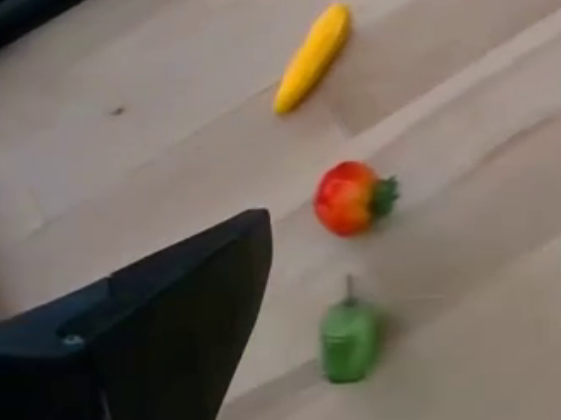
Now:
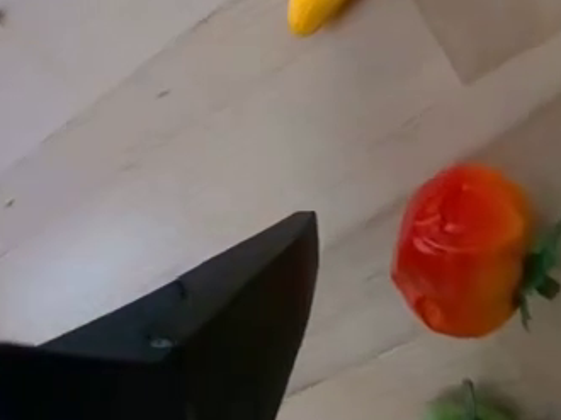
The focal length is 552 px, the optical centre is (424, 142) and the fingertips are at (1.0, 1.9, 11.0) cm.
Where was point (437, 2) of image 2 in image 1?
[337, 104]
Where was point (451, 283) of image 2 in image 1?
[342, 199]
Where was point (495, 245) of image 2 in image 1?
[360, 184]
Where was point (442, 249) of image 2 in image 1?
[338, 186]
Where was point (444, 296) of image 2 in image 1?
[339, 206]
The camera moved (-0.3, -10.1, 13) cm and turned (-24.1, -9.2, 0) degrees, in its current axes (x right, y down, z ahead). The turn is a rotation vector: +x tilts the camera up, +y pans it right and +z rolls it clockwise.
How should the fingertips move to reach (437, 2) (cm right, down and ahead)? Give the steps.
In image 1: (337, 104)
Lens distortion: small
With the camera's turn undone = (337, 104) rotated by (24.1, 9.2, 0) degrees = (422, -150)
Parallax in y = -150 - 2 = -152 px
Pixels from centre = -150 - 142 = -292 px
Depth = (focal length * move down - pixels from centre * move ahead) / parallax = (552 * (-10.1) - (-292) * 13) / (-152) = (-5575.2 - (-3796)) / (-152) = -1779.2 / (-152) = 11.7 cm
Right of the camera = (x - centre x) * depth / focal length = (437 - 424) * 11.7 / 552 = 0.3 cm
Down from the camera = (y - centre y) * depth / focal length = (2 - 142) * 11.7 / 552 = -3.0 cm
Offset = (right, down, depth) - fingertips = (0.3, -3.0, 11.7) - (1.0, 1.9, 11.0) = (-0.7, -4.9, 0.7) cm
Is that point where the fingertips would close? no
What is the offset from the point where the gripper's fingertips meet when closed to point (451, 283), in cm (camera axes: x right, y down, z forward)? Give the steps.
In image 1: (342, 199)
Lens distortion: small
With the camera's turn undone = (342, 199) rotated by (24.1, 9.2, 0) degrees = (431, -39)
Parallax in y = -39 - 283 = -322 px
Pixels from centre = -39 - 142 = -181 px
Depth = (focal length * move down - pixels from centre * move ahead) / parallax = (552 * (-10.1) - (-181) * 13) / (-322) = (-5575.2 - (-2353)) / (-322) = -3222.2 / (-322) = 10.0 cm
Right of the camera = (x - centre x) * depth / focal length = (451 - 424) * 10.0 / 552 = 0.5 cm
Down from the camera = (y - centre y) * depth / focal length = (283 - 142) * 10.0 / 552 = 2.6 cm
Offset = (right, down, depth) - fingertips = (0.5, 2.6, 10.0) - (1.0, 1.9, 11.0) = (-0.5, 0.7, -1.0) cm
Is that point where the fingertips would close? yes
